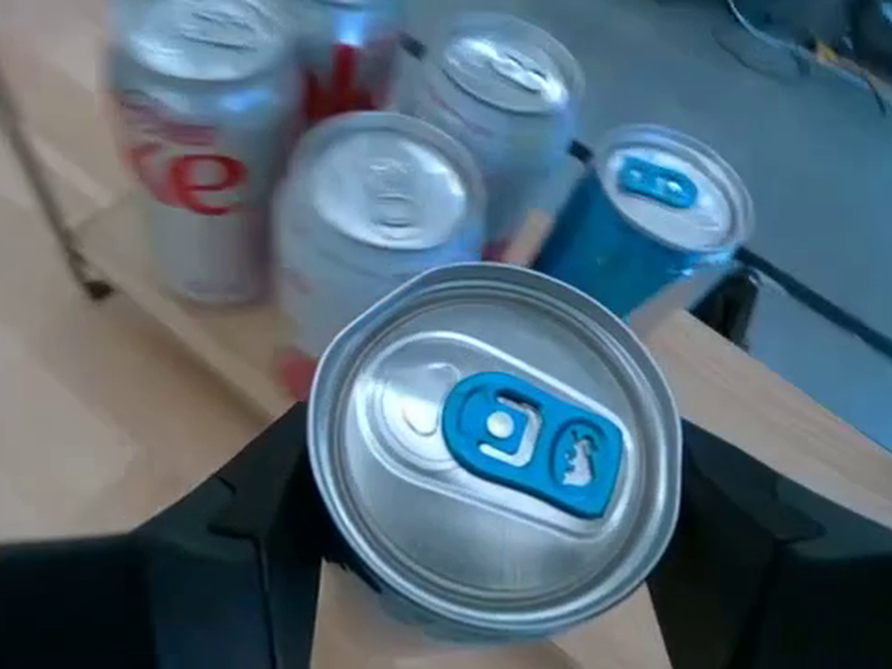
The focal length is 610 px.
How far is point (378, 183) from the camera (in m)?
0.191
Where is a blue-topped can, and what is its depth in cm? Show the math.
Position in the image: (655, 216)
Edge pixels: (580, 181), (714, 264)
Apparent size = √((714 − 580)² + (264 − 181)²) = 158 px
Real size ≈ 5.0 cm
Depth = focal length × real size ÷ apparent size = 610 × 5.0 ÷ 158 = 19.3 cm
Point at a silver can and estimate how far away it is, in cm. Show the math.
Position in the image: (498, 95)
Edge pixels: (423, 82), (555, 168)
Apparent size = √((555 − 423)² + (168 − 82)²) = 158 px
Real size ≈ 6.0 cm
Depth = focal length × real size ÷ apparent size = 610 × 6.0 ÷ 158 = 23.2 cm
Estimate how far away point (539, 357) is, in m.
0.093
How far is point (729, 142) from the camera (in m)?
1.774
